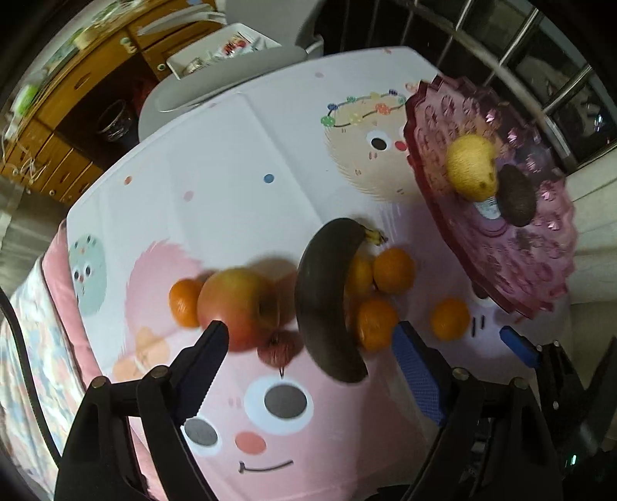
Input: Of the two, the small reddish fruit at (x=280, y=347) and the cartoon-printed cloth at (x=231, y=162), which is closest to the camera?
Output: The small reddish fruit.
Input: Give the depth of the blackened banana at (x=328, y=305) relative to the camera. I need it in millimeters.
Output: 154 mm or so.
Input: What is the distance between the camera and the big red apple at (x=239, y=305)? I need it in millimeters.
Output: The camera is 156 mm from the big red apple at (x=239, y=305).
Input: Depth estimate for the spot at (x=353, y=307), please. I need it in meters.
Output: I'd estimate 0.186 m.
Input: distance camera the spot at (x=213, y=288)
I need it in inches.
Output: Around 6.2 in.
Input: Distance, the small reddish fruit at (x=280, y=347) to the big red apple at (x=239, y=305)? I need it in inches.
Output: Around 2.2 in, point to point.
